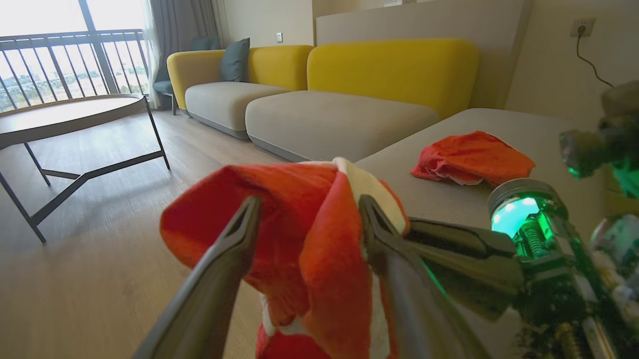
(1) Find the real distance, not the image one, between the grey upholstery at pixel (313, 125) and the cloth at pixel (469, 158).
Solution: That's roughly 82.5 cm.
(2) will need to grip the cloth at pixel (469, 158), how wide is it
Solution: I'd estimate 10.8 cm.
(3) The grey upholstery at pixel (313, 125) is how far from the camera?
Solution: 120.5 cm from the camera.
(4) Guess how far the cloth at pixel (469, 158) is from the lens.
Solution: It's about 46.9 cm away.
